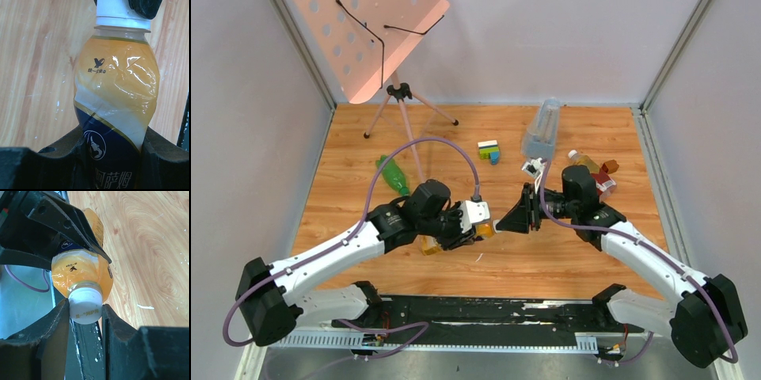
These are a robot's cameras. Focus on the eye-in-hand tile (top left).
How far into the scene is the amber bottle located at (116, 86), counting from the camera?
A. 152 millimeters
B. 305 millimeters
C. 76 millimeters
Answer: C
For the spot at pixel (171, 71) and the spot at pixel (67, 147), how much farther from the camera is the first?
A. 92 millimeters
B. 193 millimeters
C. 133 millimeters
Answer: B
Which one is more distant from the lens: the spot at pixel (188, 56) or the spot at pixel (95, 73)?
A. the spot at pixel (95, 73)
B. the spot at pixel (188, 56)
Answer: B
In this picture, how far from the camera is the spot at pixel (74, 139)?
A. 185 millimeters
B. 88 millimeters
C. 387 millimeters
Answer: B
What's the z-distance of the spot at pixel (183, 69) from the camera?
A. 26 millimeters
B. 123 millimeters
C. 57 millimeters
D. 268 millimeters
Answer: D
